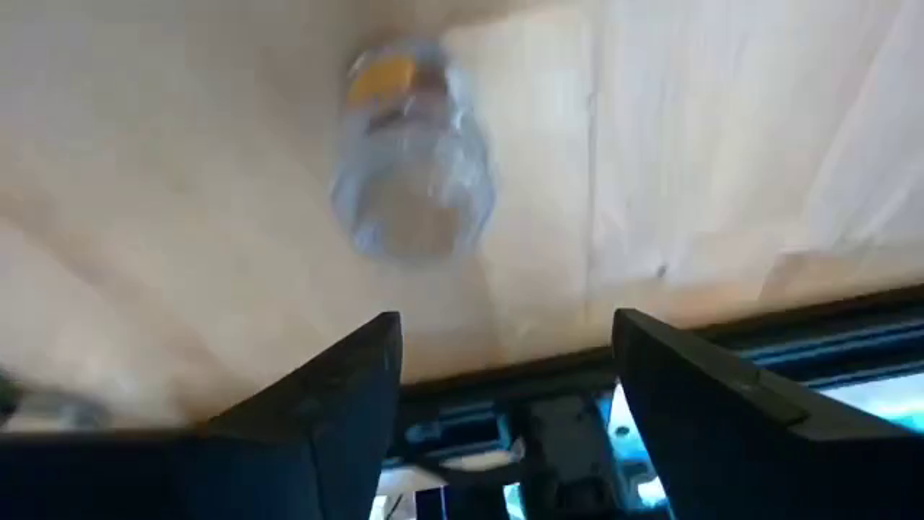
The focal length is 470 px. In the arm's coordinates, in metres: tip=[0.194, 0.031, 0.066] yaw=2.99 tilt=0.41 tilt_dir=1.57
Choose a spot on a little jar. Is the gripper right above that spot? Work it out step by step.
Little jar: pixel (412, 156)
Spot straight below the gripper: (475, 158)
Gap right in the picture ≈ -0.020 m
Gap up in the picture ≈ 0.028 m
Picture right, in the arm's axes = (cos(yaw), sin(yaw)) = (cos(2.99), sin(2.99)) = (-0.989, 0.151)
Picture up, in the arm's axes = (-sin(yaw), cos(yaw)) = (-0.151, -0.989)
Move = gap right × picture right + gap up × picture up = -0.020 × (-0.989, 0.151) + 0.028 × (-0.151, -0.989) = (0.016, -0.031) m
New position = tip + move = (0.194, 0.031) + (0.016, -0.031) = (0.210, 0.000) m
Distance to move = √(0.016² + (-0.031)²) = 0.035 m
Lined up (within 0.02 m)? 0.035 ≥ 0.02, so no
